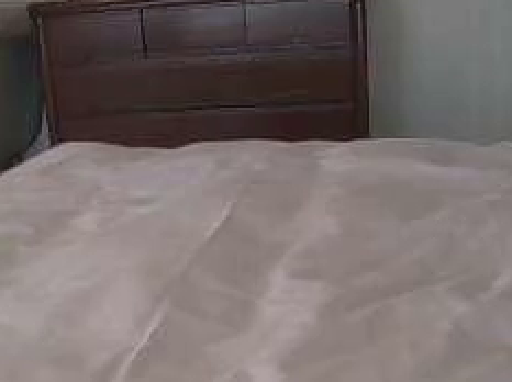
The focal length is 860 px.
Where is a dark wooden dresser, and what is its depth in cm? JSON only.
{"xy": [201, 62], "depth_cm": 297.3}
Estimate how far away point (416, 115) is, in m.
3.358
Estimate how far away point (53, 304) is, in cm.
82.2
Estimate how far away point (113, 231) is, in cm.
104.5
